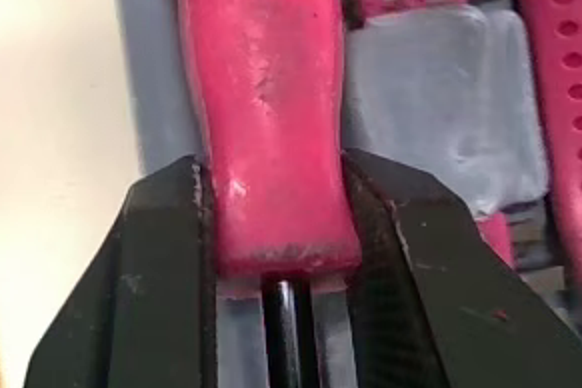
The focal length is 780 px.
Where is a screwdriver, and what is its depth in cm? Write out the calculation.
Position in the image: (263, 25)
Opposite edges: (208, 149), (338, 136)
Size in the image = √((338 - 208)² + (149 - 136)²) = 131 px
Real size ≈ 1.6 cm
Distance from the camera = focal length × real size / size in the image = 780 × 1.6 / 131 = 9.5 cm
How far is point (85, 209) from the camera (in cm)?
13.1
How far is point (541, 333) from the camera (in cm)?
6.4
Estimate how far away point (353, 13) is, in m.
0.11
